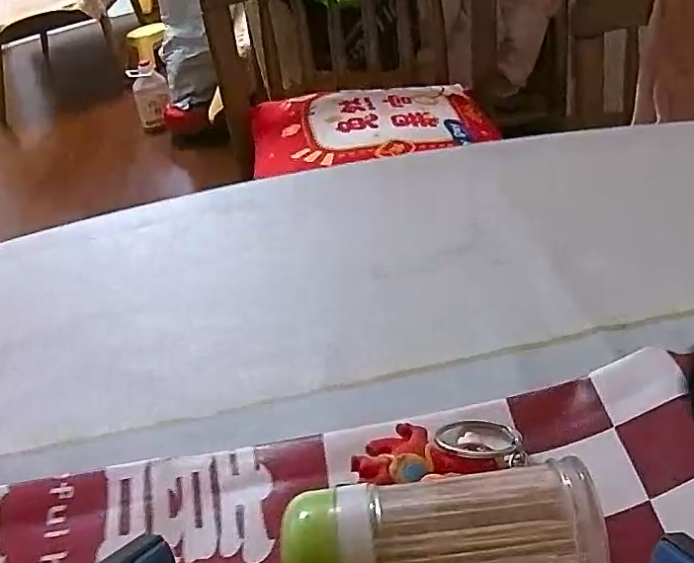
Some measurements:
Point (413, 395) lies at roughly 27.2 centimetres from the camera.
Point (265, 17) lies at roughly 164.4 centimetres from the camera.
Depth-wise, of point (218, 37) and point (578, 192), the nearer is point (578, 192).
Point (391, 525) appears at a camera distance of 17.2 centimetres.
